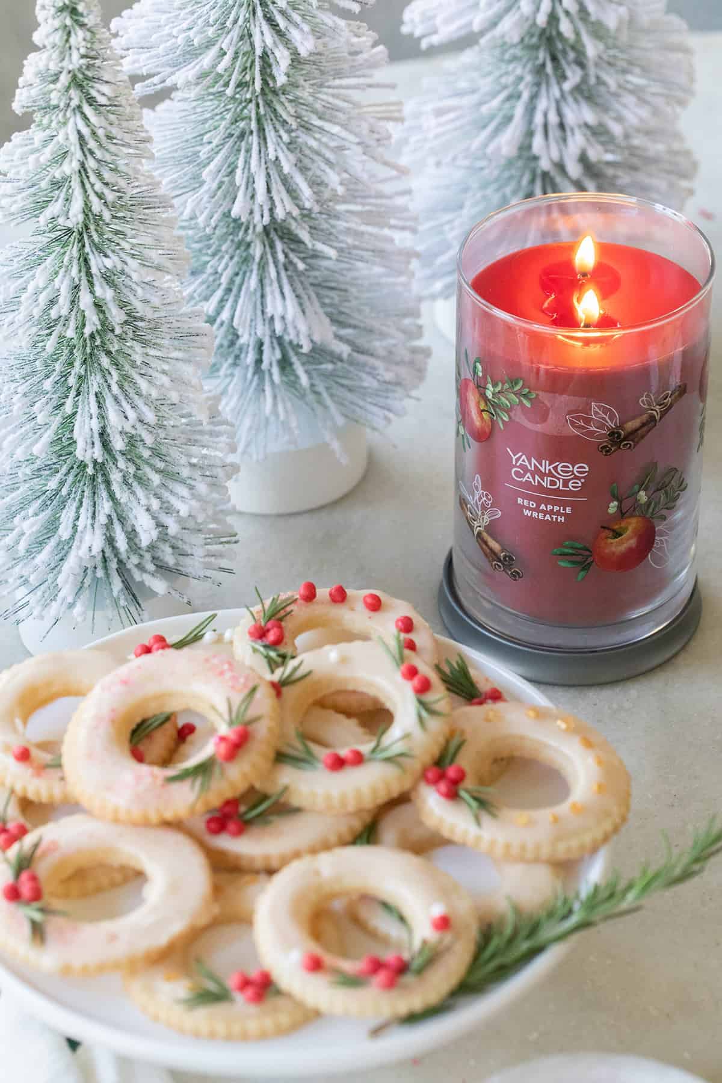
Question: Estimate the distance that separates the lit candle located at (580, 419) and the candle base plate located at (566, 659).
Options: 10.9 centimetres | 5.8 centimetres | 3.1 centimetres
Answer: 10.9 centimetres

Question: The lit candle — how wide is it in reality?
Options: 9.0 centimetres | 5.2 centimetres
Answer: 9.0 centimetres

Question: Give me a length estimate for the lit candle.
Options: 33.1 centimetres | 16.6 centimetres
Answer: 16.6 centimetres

Question: Longest visible extent of the candle base plate?
Options: 8.9 centimetres | 16.3 centimetres
Answer: 8.9 centimetres

Question: How wide is the ring-shaped cookie located at (346, 976) where the fingers would close on it?
Options: 58.9 centimetres | 6.5 centimetres | 28.2 centimetres | 13.5 centimetres
Answer: 6.5 centimetres

Question: The lit candle or the ring-shaped cookie located at (346, 976), farther from camera?
Options: the ring-shaped cookie | the lit candle
Answer: the lit candle

